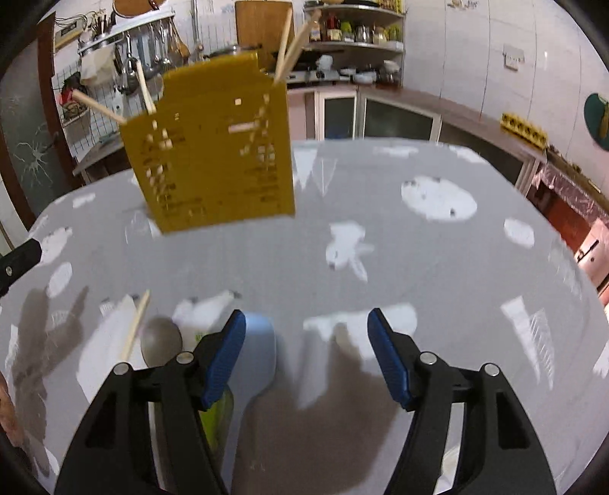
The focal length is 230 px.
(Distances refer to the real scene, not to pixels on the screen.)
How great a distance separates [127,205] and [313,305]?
30.6 centimetres

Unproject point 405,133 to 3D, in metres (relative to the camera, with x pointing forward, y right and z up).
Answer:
(1.111, 0.558, 0.649)

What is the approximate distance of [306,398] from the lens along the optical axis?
118 millimetres

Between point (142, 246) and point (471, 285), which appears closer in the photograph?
point (471, 285)

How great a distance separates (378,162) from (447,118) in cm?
91.9

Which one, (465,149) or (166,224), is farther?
(465,149)

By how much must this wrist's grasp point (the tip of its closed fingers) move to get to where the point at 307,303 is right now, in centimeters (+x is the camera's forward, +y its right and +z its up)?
(3.6, 0.0, -0.2)

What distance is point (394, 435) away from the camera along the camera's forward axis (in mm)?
97

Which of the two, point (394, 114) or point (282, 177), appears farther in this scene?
point (394, 114)

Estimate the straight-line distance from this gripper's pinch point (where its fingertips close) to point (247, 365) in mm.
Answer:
52

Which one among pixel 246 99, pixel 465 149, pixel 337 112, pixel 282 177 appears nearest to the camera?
pixel 246 99

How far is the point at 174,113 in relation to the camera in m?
0.145

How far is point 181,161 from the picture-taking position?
0.582 feet

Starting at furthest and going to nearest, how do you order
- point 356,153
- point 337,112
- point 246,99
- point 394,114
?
1. point 337,112
2. point 394,114
3. point 356,153
4. point 246,99

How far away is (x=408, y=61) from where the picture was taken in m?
1.217

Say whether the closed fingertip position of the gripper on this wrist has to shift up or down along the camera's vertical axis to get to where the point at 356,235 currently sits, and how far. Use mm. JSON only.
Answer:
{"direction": "up", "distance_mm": 50}

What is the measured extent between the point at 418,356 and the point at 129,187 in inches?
17.07

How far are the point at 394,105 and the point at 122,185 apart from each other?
1.288 m

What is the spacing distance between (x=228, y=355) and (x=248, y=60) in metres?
0.261

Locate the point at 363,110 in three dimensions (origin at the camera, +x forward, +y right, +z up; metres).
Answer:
(1.227, 0.354, 0.852)

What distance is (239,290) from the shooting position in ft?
0.571

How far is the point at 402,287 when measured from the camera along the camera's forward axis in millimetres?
172

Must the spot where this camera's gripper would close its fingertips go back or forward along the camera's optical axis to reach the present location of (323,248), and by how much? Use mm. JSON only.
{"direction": "forward", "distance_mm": 73}

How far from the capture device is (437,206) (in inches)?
9.58

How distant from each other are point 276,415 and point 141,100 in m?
1.598

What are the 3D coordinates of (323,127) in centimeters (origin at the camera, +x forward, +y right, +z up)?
(122.4, 10.2, 70.6)

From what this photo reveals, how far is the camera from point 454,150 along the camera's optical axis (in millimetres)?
373
